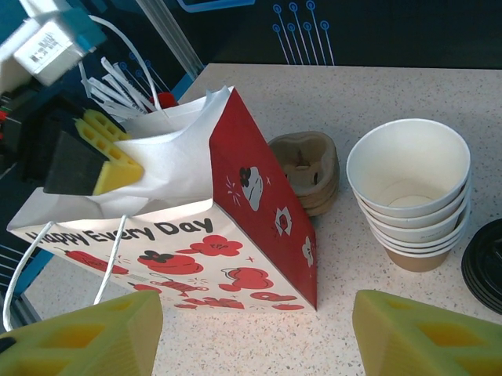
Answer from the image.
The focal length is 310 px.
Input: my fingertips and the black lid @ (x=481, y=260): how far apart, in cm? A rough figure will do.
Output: roughly 30 centimeters
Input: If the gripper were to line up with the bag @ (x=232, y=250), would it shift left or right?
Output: left
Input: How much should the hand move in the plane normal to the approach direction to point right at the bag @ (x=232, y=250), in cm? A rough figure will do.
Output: left: 2 centimeters, down: 8 centimeters
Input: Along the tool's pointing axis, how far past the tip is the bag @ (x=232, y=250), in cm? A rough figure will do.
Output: roughly 13 centimeters
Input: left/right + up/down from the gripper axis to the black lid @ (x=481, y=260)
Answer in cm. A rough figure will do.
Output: right: 22 centimeters, down: 12 centimeters
